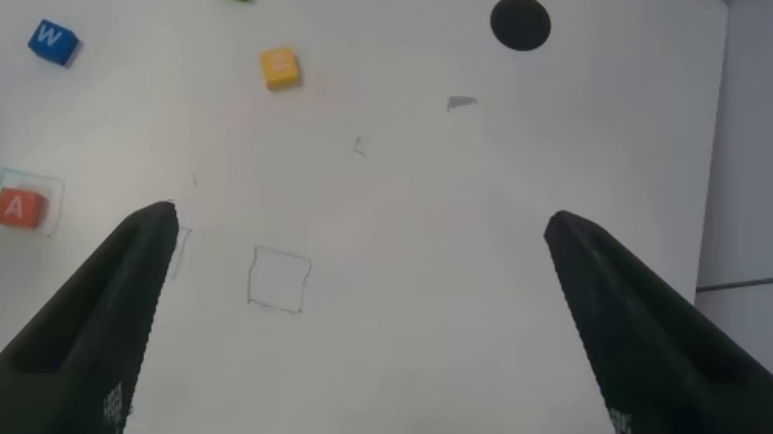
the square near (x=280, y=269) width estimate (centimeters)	5
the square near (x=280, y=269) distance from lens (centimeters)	43
